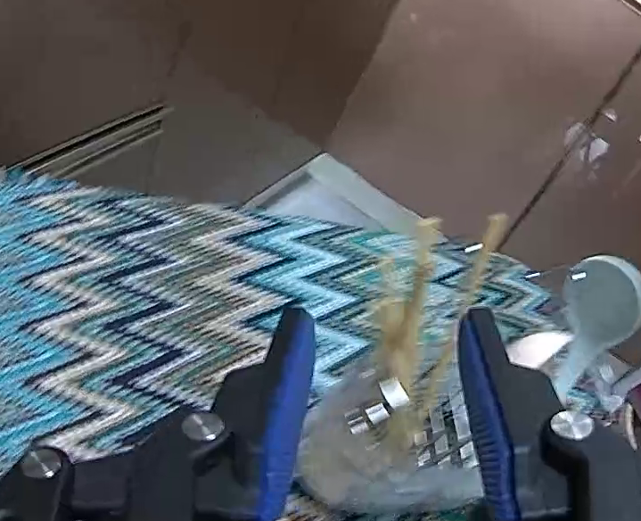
Relative to the camera, is the blue zigzag cloth at (39, 293) nearer than the pale green spoon at (605, 297)?
1: Yes 2: No
Answer: 2: No
How far back from the lens is the surface at (295, 161)?
1: 2000 millimetres 2: 641 millimetres 3: 3533 millimetres 4: 1132 millimetres
Answer: 4: 1132 millimetres
Which sits closer to the camera, the surface at (550, 165) or the surface at (569, 444), in this frame?
1: the surface at (569, 444) 2: the surface at (550, 165)
Answer: 1: the surface at (569, 444)
Looking at this photo, is the surface at (382, 186) farther from the camera than the surface at (406, 62)?
1: No 2: Yes
Answer: 2: Yes
Check whether the distance from the camera to the surface at (136, 233) is below 740 millimetres.
1: Yes 2: No
Answer: 1: Yes
Camera-to-surface at (451, 239) range?
1: 659 millimetres 2: 1200 millimetres 3: 361 millimetres 4: 198 millimetres
Answer: 2: 1200 millimetres
